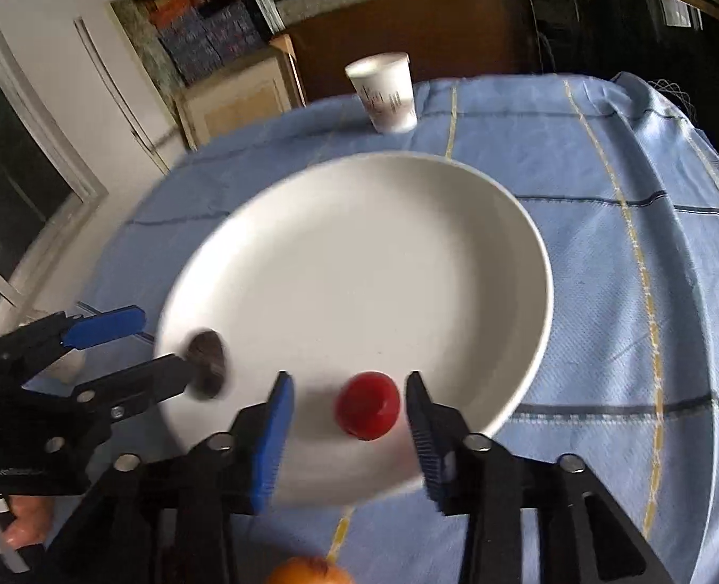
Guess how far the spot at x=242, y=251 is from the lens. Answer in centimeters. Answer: The spot at x=242, y=251 appears at a camera distance of 26.4 centimeters.
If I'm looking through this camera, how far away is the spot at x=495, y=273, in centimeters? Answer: Measured from the camera, the spot at x=495, y=273 is 18.3 centimeters away.
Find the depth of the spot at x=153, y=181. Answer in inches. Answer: From the viewpoint of this photo, the spot at x=153, y=181 is 48.8 inches away.
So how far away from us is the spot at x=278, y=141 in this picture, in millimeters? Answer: The spot at x=278, y=141 lies at roughly 445 millimeters from the camera.
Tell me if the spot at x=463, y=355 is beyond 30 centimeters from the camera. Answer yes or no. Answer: no
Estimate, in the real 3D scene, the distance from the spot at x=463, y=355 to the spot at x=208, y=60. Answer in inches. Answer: Going straight from the spot at x=463, y=355 to the spot at x=208, y=60 covers 64.7 inches.
